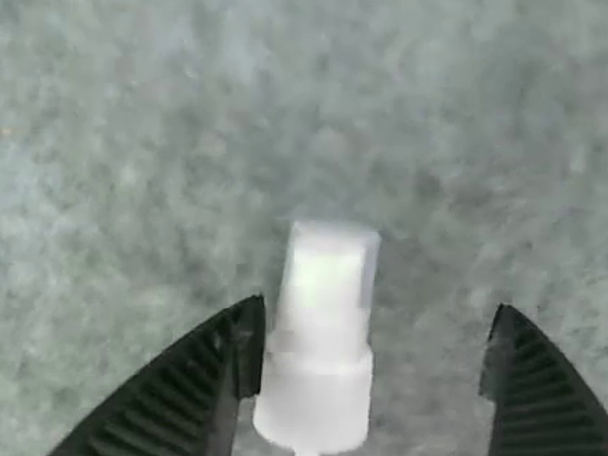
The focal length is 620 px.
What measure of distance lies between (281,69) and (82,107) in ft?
0.128

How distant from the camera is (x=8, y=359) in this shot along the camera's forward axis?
0.132 m

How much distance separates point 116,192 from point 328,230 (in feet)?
0.141

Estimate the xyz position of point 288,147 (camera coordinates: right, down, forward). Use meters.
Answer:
(-0.003, -0.016, 0.127)

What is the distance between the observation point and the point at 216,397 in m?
0.104

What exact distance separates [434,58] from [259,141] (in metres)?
0.039

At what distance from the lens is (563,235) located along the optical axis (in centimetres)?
13.6

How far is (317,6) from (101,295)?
73 mm

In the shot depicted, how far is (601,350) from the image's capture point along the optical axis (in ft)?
0.469

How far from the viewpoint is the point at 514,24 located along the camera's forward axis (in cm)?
12.5

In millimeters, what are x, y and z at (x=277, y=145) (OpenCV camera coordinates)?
(-5, -17, 126)

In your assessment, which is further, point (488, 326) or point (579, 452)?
point (488, 326)

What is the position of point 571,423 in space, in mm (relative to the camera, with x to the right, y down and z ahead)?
(42, 30, 96)

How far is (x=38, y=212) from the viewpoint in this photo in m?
0.126

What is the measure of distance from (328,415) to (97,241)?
0.193 ft

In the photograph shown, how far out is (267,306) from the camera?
135mm

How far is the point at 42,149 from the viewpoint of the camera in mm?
123

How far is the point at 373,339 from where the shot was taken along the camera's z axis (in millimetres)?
139

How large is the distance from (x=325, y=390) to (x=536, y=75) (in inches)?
3.08

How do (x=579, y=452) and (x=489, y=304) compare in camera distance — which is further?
(x=489, y=304)
